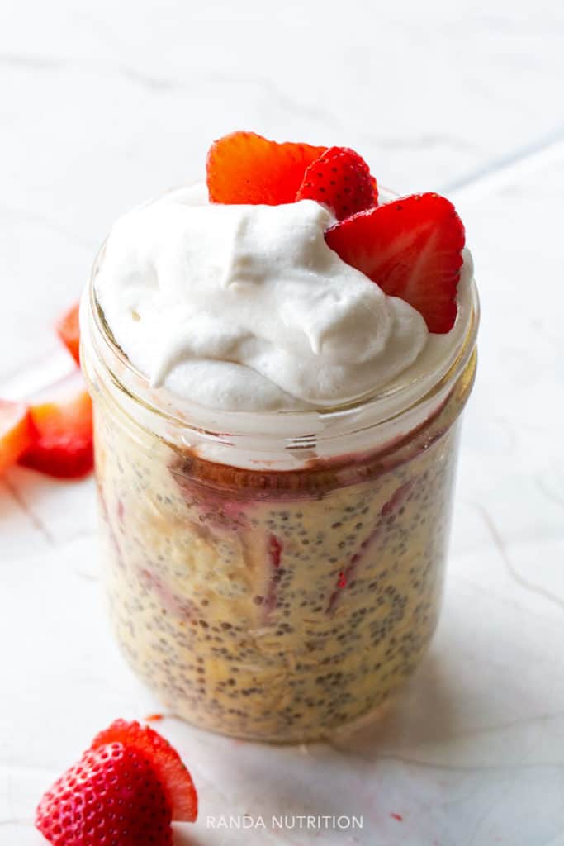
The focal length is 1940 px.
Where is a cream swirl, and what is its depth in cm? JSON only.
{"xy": [250, 306], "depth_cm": 42.4}
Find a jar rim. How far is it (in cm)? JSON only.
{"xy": [202, 412], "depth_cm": 42.2}
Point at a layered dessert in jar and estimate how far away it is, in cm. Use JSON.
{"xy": [280, 432], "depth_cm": 41.9}
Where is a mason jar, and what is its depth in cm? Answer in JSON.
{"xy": [274, 542], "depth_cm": 44.2}
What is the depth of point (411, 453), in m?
0.441
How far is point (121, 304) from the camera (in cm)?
43.9
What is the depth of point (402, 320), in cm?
42.9
